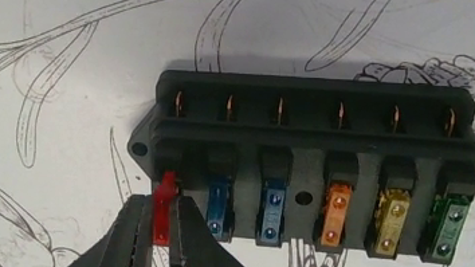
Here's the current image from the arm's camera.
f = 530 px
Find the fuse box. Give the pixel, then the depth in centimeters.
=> (310, 142), 14.9cm
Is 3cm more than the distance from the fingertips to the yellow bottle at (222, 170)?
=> I can't spot any yellow bottle.
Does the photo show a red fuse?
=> yes
